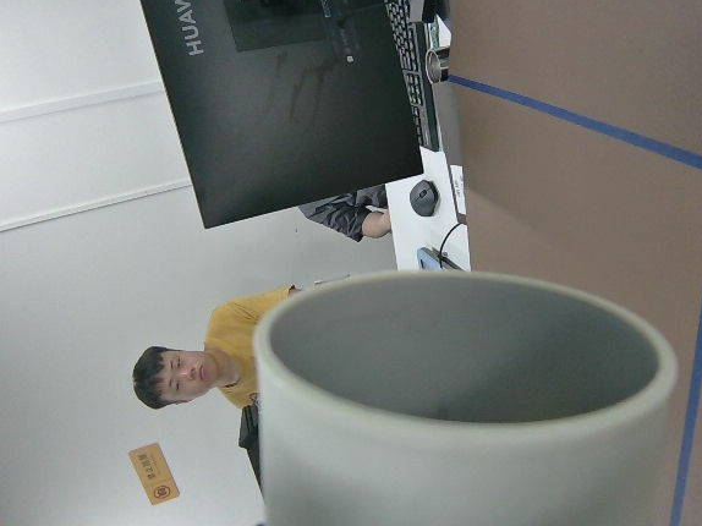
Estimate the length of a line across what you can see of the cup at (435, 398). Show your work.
Real size ≈ 7.3 cm
Edge pixels: (261, 398), (668, 398)
Size in the image = 668 - 261 = 407 px
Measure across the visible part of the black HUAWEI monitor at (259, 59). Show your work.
Real size ≈ 31.3 cm
Edge pixels: (164, 84), (389, 26)
Size in the image = √((389 - 164)² + (84 - 26)²) = 232 px
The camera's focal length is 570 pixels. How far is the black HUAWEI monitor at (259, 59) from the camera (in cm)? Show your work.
Depth = focal length · real size / size in the image = 570 · 31.3 / 232 = 76.9 cm
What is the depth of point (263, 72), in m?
0.74
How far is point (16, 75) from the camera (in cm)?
217.5
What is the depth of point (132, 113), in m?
2.37
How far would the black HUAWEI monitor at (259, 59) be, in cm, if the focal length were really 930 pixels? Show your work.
Depth = focal length · real size / size in the image = 930 · 31.3 / 232 = 125.5 cm
